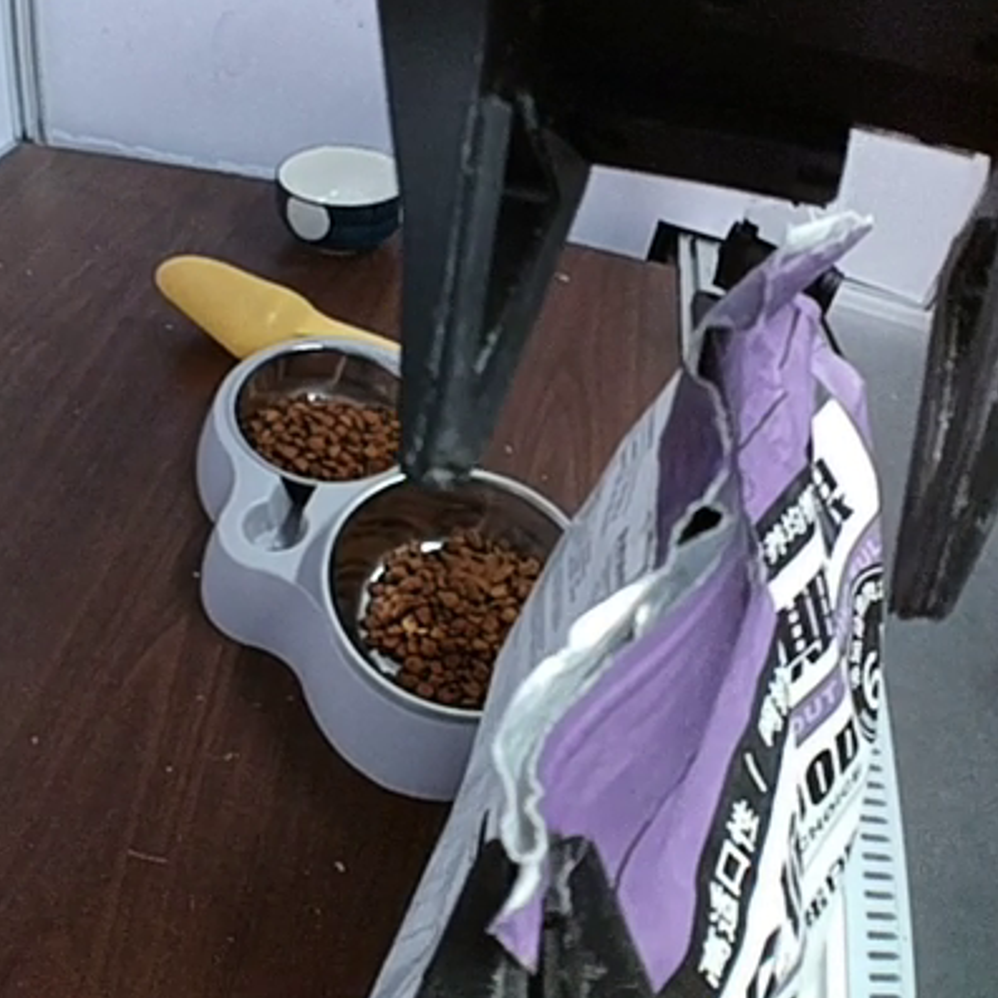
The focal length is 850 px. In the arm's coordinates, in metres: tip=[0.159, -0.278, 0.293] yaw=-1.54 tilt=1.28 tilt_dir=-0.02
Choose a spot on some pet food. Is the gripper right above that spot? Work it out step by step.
Pet food: pixel (447, 608)
Spot straight below the gripper: (534, 877)
Offset right in the picture ≈ -0.005 m
Offset up in the picture ≈ 0.219 m
Picture right, in the arm's axes = (cos(yaw), sin(yaw)) = (cos(-1.54), sin(-1.54)) = (0.031, -1.000)
Picture up, in the arm's axes = (-sin(yaw), cos(yaw)) = (1.000, 0.031)
Move = offset right * picture right + offset up * picture up = -0.005 * (0.031, -1.000) + 0.219 * (1.000, 0.031) = (0.219, 0.012) m
Goal = tip + move = (0.159, -0.278) + (0.219, 0.012) = (0.378, -0.266) m
Distance to move = sqrt(0.219^2 + 0.012^2) = 0.219 m
Lined up (within 0.02 m)? 0.219 >= 0.02, so no
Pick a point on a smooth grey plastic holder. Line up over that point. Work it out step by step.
Smooth grey plastic holder: pixel (265, 575)
Spot straight below the gripper: (534, 877)
Offset right in the picture ≈ -0.094 m
Offset up in the picture ≈ 0.216 m
Picture right, in the arm's axes = (cos(yaw), sin(yaw)) = (cos(-1.54), sin(-1.54)) = (0.031, -1.000)
Picture up, in the arm's axes = (-sin(yaw), cos(yaw)) = (1.000, 0.031)
Move = offset right * picture right + offset up * picture up = -0.094 * (0.031, -1.000) + 0.216 * (1.000, 0.031) = (0.213, 0.101) m
Goal = tip + move = (0.159, -0.278) + (0.213, 0.101) = (0.372, -0.177) m
Distance to move = sqrt(0.213^2 + 0.101^2) = 0.236 m
Lined up already (within 0.02 m)? 0.236 >= 0.02, so no
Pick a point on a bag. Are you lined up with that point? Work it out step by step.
Bag: pixel (706, 664)
Spot straight below the gripper: (534, 877)
Offset right in the picture ≈ 0.029 m
Offset up in the picture ≈ 0.039 m
Picture right, in the arm's axes = (cos(yaw), sin(yaw)) = (cos(-1.54), sin(-1.54)) = (0.031, -1.000)
Picture up, in the arm's axes = (-sin(yaw), cos(yaw)) = (1.000, 0.031)
Move = offset right * picture right + offset up * picture up = 0.029 * (0.031, -1.000) + 0.039 * (1.000, 0.031) = (0.040, -0.028) m
Goal = tip + move = (0.159, -0.278) + (0.040, -0.028) = (0.199, -0.306) m
Distance to move = sqrt(0.040^2 + (-0.028)^2) = 0.049 m
Lined up (within 0.02 m)? 0.049 >= 0.02, so no
